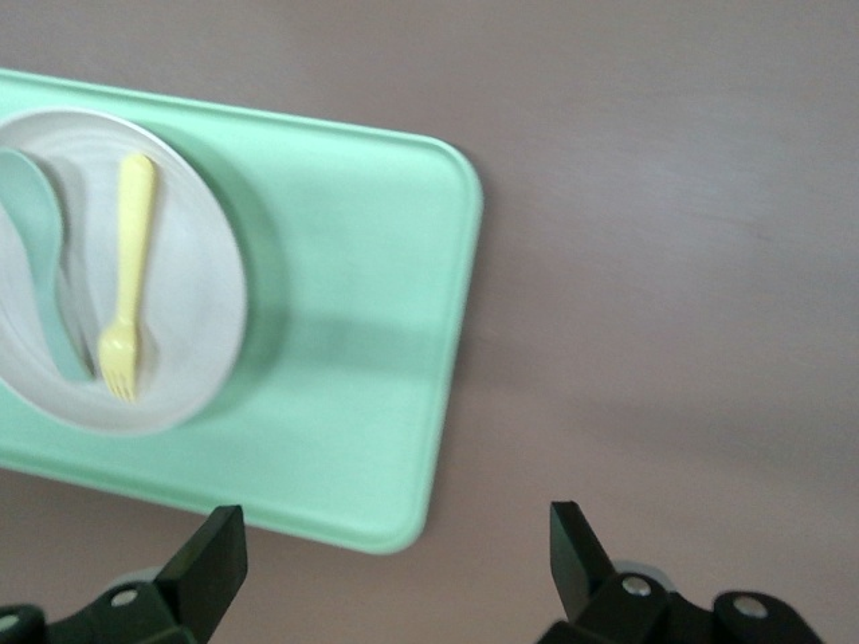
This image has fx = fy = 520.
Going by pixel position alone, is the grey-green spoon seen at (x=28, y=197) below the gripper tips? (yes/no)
No.
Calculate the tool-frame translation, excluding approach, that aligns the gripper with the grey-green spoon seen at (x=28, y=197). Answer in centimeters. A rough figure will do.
left by 23, up by 12
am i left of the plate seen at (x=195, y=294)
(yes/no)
No.
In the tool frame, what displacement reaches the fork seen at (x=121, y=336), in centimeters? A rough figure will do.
left by 19, up by 3, forward by 17
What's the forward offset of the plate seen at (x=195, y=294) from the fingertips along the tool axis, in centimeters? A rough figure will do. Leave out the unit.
17
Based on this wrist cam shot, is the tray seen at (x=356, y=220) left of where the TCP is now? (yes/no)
Yes.
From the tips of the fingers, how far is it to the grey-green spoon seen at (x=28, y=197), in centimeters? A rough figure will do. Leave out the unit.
30
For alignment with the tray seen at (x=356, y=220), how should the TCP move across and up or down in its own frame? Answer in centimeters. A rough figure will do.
left by 3, up by 10
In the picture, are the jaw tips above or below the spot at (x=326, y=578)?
Above.
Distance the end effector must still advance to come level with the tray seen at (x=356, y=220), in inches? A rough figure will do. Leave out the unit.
6
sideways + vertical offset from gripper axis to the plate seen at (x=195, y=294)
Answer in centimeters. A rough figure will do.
left by 14, up by 6
